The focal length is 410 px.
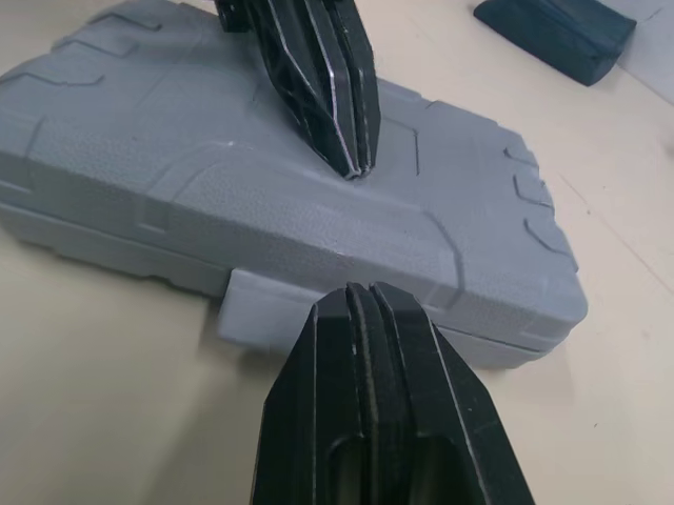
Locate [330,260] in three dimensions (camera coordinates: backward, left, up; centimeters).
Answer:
(-11.3, 0.2, -0.2)

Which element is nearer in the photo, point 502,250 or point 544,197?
point 502,250

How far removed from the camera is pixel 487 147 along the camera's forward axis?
17.9 cm

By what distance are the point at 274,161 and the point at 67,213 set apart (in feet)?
0.186

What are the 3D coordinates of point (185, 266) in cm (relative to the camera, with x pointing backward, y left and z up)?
(-11.8, 4.3, -0.3)

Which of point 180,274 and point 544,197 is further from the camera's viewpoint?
point 544,197

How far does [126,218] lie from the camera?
10.8 centimetres

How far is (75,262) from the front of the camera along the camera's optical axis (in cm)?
12.5

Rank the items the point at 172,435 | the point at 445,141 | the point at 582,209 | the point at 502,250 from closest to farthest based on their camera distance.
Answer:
the point at 172,435 → the point at 502,250 → the point at 445,141 → the point at 582,209

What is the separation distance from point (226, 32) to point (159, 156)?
81mm

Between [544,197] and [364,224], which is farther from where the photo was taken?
[544,197]

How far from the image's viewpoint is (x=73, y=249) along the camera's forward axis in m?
0.118

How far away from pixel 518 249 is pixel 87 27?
0.532 feet

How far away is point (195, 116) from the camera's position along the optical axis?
0.123 m

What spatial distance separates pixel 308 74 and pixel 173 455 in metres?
0.110

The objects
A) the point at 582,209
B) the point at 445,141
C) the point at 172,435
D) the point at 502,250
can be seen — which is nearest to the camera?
the point at 172,435

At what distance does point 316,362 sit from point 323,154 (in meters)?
0.082

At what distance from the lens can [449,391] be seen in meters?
0.062

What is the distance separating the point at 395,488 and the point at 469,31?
517 mm

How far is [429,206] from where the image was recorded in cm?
13.8

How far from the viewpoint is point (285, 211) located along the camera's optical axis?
4.45 inches

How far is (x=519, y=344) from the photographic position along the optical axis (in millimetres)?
136

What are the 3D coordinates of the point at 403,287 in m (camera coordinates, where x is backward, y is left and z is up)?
(-0.119, -0.019, -0.009)
